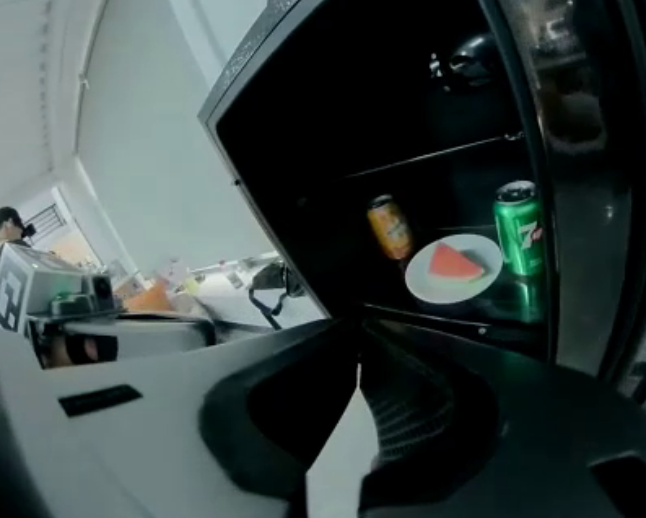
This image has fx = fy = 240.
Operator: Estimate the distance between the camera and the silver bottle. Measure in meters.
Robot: Not found
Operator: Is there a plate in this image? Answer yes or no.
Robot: Yes
